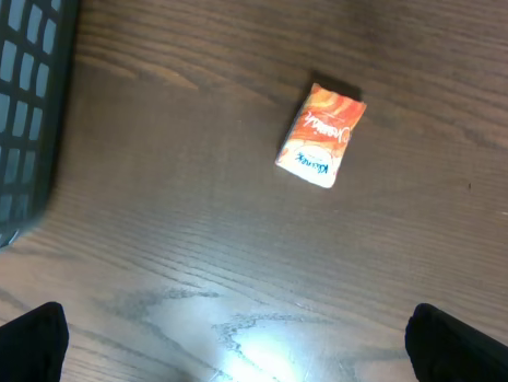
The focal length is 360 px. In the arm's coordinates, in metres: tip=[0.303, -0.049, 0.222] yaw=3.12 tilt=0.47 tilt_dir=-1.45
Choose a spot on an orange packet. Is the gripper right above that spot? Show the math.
Orange packet: pixel (331, 113)
Spot straight below the gripper: (252, 236)
Gap right in the picture ≈ 0.063 m
Gap up in the picture ≈ 0.103 m
Picture right, in the arm's axes = (cos(yaw), sin(yaw)) = (cos(3.12), sin(3.12)) = (-1.000, 0.022)
Picture up, in the arm's axes = (-sin(yaw), cos(yaw)) = (-0.022, -1.000)
Move = gap right × picture right + gap up × picture up = 0.063 × (-1.000, 0.022) + 0.103 × (-0.022, -1.000) = (-0.065, -0.102) m
New position = tip + move = (0.303, -0.049) + (-0.065, -0.102) = (0.238, -0.151) m
Length of the move = √((-0.065)² + (-0.102)²) = 0.121 m
Lined up (within 0.02 m)? 0.121 ≥ 0.02, so no
